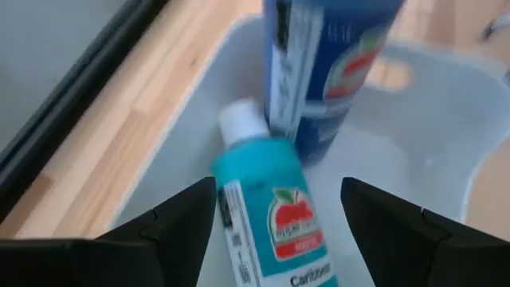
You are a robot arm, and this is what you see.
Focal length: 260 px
- the teal bottle located at x=275, y=219 target offset from the gripper tips (millimeters; positive means left and up and forward): 2, -14, -1
